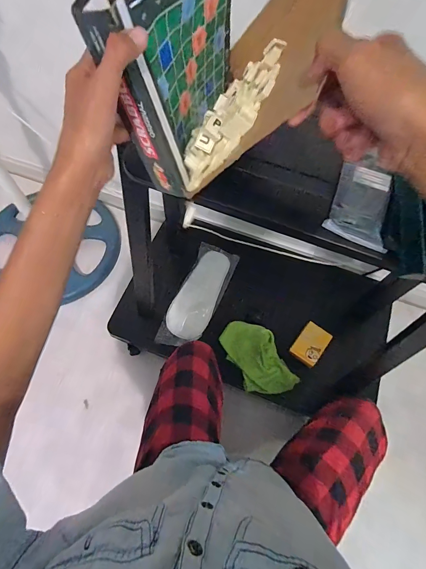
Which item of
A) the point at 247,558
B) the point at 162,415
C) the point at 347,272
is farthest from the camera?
the point at 347,272

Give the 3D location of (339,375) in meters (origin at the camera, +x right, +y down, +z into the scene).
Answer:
(0.286, 0.206, 0.732)

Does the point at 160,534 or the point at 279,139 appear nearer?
the point at 160,534

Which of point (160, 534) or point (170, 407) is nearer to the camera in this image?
point (160, 534)

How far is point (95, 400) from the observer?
0.803m

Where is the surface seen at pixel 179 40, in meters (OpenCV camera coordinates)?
(-0.032, -0.225, 0.304)

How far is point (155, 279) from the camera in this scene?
0.863m

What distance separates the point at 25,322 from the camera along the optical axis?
261 mm

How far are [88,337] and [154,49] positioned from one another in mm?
746

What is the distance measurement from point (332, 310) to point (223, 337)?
31.1 cm

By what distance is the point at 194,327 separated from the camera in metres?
0.807

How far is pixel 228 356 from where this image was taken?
2.576 feet

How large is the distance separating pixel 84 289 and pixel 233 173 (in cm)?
66.0

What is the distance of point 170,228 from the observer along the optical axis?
2.809 feet

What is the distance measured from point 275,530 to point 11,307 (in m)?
0.312

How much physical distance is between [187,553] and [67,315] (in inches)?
30.11

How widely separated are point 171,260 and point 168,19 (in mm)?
609

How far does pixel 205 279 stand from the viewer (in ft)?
2.867

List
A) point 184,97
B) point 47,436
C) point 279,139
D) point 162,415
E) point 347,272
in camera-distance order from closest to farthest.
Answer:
1. point 184,97
2. point 279,139
3. point 162,415
4. point 47,436
5. point 347,272

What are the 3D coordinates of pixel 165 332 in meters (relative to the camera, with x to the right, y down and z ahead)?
(-0.123, 0.124, 0.802)

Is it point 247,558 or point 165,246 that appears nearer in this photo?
point 247,558

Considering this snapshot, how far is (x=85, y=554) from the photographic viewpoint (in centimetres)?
22.0

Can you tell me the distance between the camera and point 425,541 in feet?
2.390
